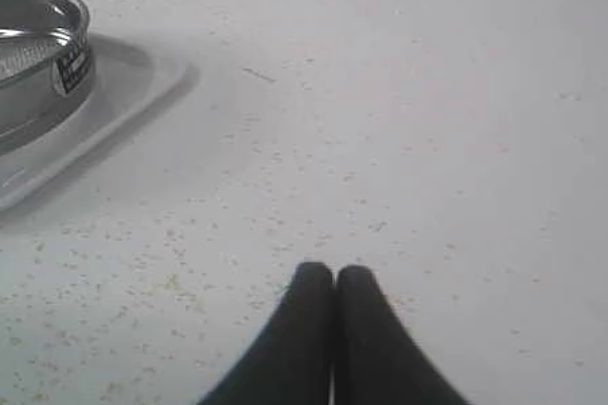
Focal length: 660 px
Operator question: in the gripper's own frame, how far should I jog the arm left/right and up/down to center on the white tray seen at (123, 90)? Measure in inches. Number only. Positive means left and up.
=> (+6, -3)
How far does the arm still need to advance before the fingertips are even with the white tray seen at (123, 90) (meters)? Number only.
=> 0.37
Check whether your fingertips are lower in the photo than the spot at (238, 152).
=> yes
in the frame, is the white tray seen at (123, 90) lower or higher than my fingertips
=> higher
